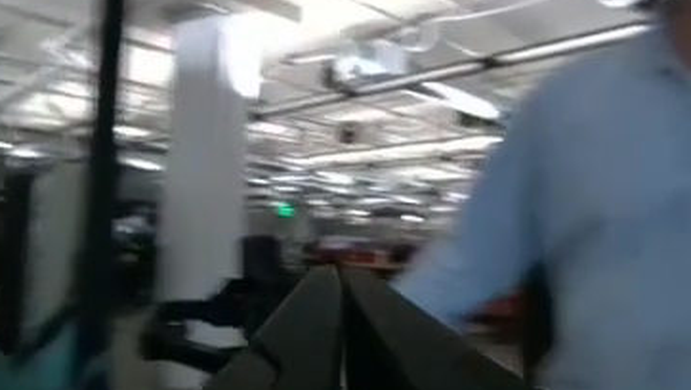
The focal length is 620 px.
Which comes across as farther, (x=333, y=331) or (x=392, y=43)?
(x=392, y=43)

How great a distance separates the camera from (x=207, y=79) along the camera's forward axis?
3476mm

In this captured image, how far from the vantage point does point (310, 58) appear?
4.517 metres

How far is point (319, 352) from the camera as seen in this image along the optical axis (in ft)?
0.237

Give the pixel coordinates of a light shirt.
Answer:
(678, 218)

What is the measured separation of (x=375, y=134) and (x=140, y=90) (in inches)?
69.35

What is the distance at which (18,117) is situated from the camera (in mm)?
4124

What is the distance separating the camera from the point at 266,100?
458.5 cm

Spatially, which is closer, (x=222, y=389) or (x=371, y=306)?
(x=222, y=389)

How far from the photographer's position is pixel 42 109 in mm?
4112

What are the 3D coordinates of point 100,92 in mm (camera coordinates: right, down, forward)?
(-286, -119, 694)

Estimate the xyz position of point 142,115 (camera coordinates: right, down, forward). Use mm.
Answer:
(-1416, -550, 4173)

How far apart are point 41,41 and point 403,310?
14.841ft

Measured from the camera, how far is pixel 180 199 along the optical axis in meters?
3.384

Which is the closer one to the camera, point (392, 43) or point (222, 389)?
point (222, 389)

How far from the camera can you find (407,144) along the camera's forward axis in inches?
187.03

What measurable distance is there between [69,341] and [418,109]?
421.4 centimetres
